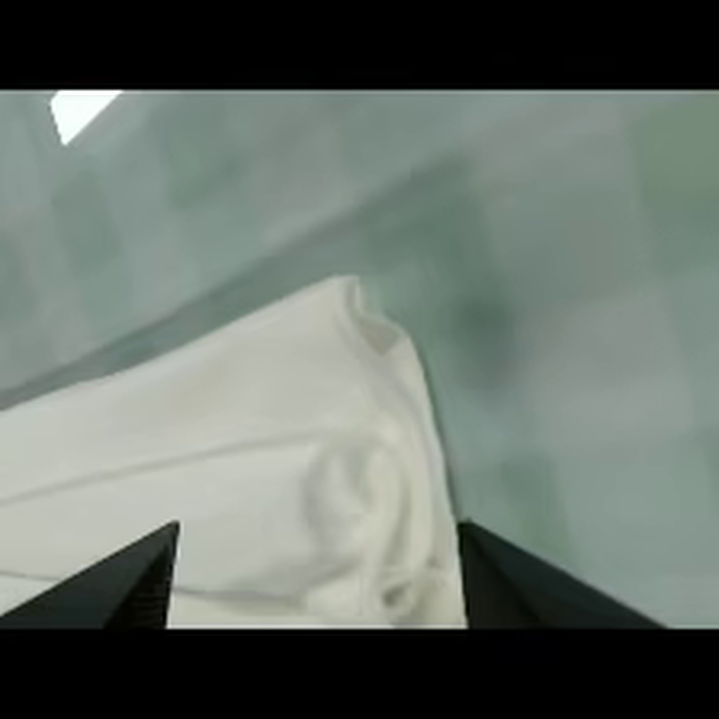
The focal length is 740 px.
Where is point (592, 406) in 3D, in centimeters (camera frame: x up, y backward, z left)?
(-0.2, -19.9, -7.6)

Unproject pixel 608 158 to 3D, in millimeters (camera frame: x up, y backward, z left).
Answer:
(59, -179, -72)

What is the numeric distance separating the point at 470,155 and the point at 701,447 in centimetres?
9.7

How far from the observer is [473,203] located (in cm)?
20.5

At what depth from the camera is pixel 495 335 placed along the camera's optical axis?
0.211 meters

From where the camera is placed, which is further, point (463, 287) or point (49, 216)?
point (49, 216)

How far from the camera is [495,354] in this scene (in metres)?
0.213

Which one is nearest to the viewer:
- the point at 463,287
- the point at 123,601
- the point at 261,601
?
the point at 123,601

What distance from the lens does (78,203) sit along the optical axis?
1.053 ft

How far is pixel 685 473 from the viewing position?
0.616 ft

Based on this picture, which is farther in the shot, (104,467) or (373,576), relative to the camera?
(104,467)

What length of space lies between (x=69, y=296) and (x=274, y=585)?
6.51 inches

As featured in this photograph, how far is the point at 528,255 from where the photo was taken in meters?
0.199

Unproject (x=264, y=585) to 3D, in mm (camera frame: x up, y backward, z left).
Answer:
(-79, -311, 20)

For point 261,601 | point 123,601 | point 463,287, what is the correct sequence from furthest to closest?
1. point 261,601
2. point 463,287
3. point 123,601

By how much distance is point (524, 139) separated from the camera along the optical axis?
0.191m

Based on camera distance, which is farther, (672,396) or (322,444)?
(322,444)

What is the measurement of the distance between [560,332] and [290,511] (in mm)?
132

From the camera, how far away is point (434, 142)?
8.14 inches

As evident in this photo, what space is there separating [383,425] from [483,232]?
0.241 feet

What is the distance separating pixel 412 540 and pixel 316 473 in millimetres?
44

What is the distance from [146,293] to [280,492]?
0.102 metres

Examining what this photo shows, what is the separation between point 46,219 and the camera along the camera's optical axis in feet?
1.118
